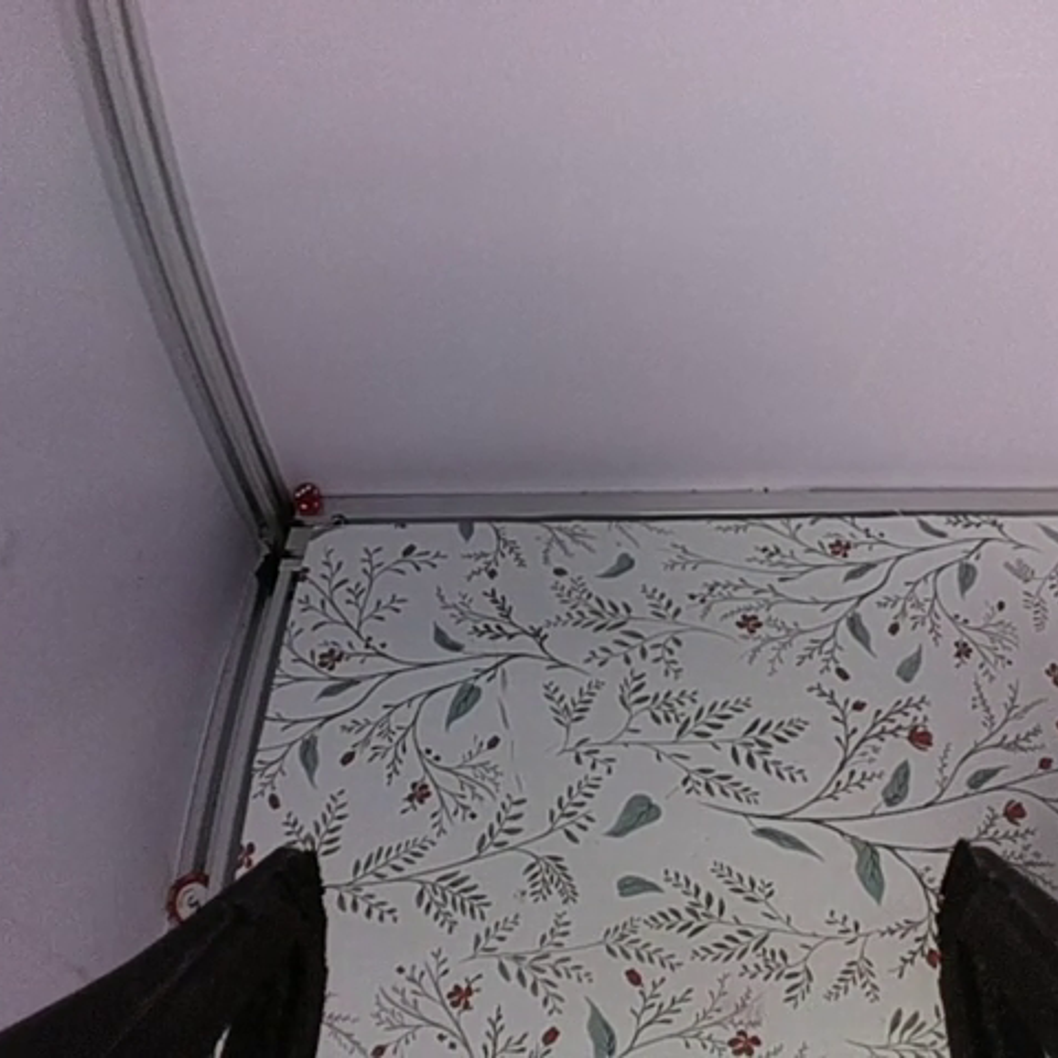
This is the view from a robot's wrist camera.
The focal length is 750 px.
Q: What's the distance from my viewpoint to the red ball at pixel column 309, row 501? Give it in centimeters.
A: The red ball at pixel column 309, row 501 sits about 52.5 cm away.
